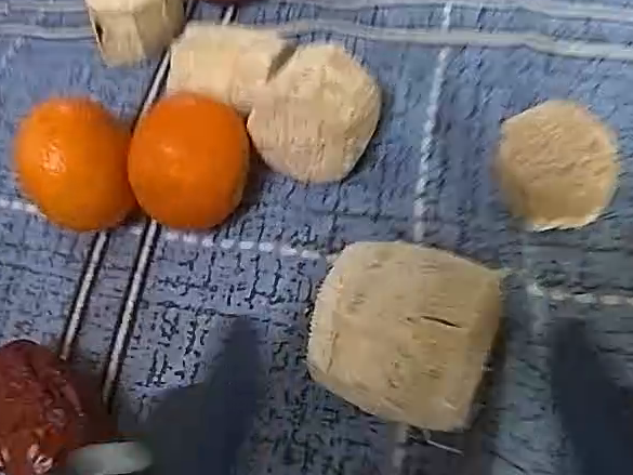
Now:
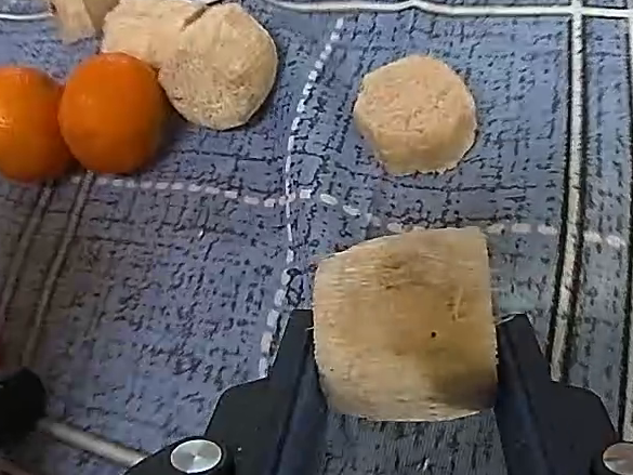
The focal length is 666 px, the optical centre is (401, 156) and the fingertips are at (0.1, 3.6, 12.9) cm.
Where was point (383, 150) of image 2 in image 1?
[529, 207]
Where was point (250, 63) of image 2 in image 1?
[359, 113]
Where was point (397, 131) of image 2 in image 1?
[550, 186]
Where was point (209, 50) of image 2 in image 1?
[314, 99]
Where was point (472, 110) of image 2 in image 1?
[613, 163]
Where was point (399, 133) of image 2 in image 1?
[552, 188]
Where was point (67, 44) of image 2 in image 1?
[111, 69]
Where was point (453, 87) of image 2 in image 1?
[599, 138]
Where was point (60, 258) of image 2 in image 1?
[125, 325]
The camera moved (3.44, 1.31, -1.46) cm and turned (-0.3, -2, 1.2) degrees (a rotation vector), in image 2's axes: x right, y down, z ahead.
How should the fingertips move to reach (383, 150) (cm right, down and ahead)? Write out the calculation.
In image 1: (529, 207)
Lens distortion: small
Without the rotation = (529, 207) rotated by (0.3, 2, -1.2) degrees = (554, 201)
Disparity in x = 554 - 383 = 171 px
Pixels from centre = 554 - 401 = 153 px
Depth = (focal length * move right - pixels from centre * move ahead) / disparity = (666 * 3.44 - 153 * (-1.46)) / 171 = (2291.04 - (-223.38)) / 171 = 2514.42 / 171 = 14.7 cm
Right of the camera = (x - centre x) * depth / focal length = (383 - 401) * 14.7 / 666 = -0.4 cm
Down from the camera = (y - centre y) * depth / focal length = (150 - 156) * 14.7 / 666 = -0.1 cm
Offset = (right, down, depth) - fingertips = (-0.4, -0.1, 14.7) - (0.1, 3.6, 12.9) = (-0.5, -3.7, 1.8) cm
Between the fingers? no
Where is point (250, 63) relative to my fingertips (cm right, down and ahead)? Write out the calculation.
In image 1: (359, 113)
Lens distortion: small
Without the rotation = (359, 113) rotated by (0.3, 2, -1.2) degrees = (381, 110)
Disparity in x = 381 - 250 = 131 px
Pixels from centre = 381 - 401 = -20 px
Depth = (focal length * move right - pixels from centre * move ahead) / disparity = (666 * 3.44 - (-20) * (-1.46)) / 131 = (2291.04 - 29.2) / 131 = 2261.84 / 131 = 17.3 cm
Right of the camera = (x - centre x) * depth / focal length = (250 - 401) * 17.3 / 666 = -3.9 cm
Down from the camera = (y - centre y) * depth / focal length = (63 - 156) * 17.3 / 666 = -2.4 cm
Offset = (right, down, depth) - fingertips = (-3.9, -2.4, 17.3) - (0.1, 3.6, 12.9) = (-4.0, -6.0, 4.4) cm
Between the fingers? no
